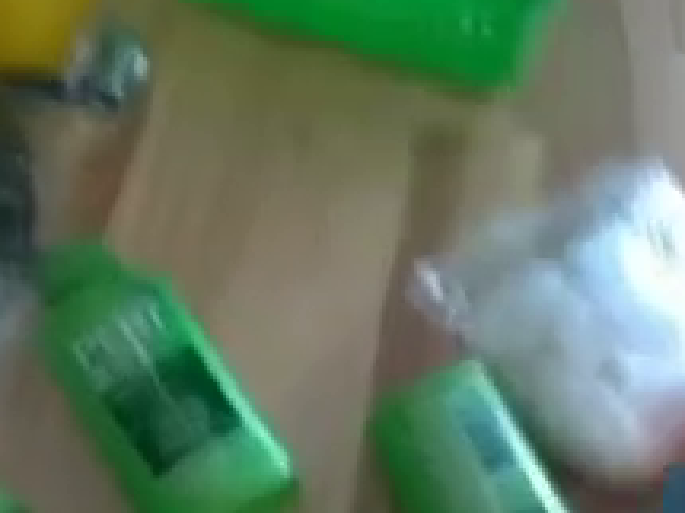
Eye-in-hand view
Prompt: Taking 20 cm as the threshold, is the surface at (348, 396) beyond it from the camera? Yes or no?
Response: Yes

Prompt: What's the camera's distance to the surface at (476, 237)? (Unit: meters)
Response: Approximately 0.334 m

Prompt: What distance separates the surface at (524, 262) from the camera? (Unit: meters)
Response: Approximately 0.319 m

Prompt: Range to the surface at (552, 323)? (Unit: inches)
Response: Approximately 11.4 in

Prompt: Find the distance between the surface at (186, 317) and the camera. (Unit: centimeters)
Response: Approximately 30.3 cm

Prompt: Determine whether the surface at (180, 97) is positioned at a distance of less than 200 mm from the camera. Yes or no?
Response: No

